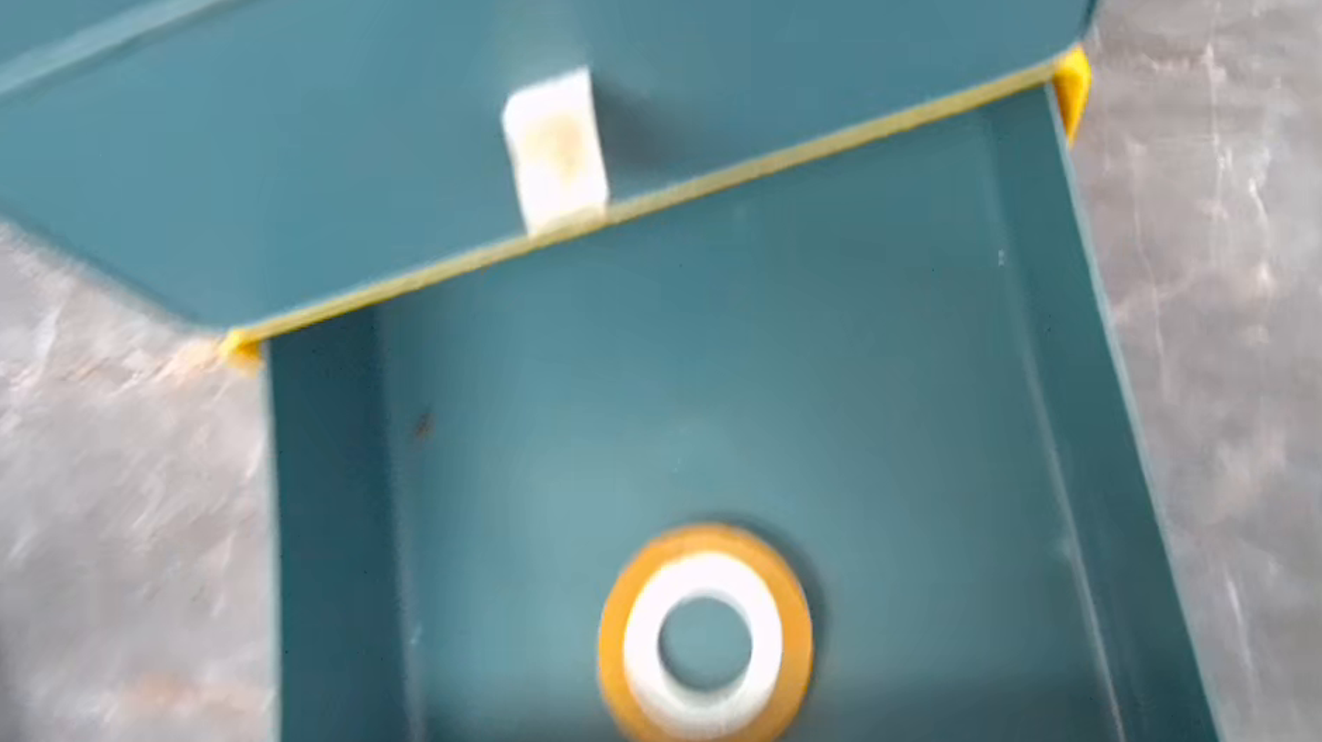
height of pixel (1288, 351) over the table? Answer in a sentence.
Its height is 0.0 cm.
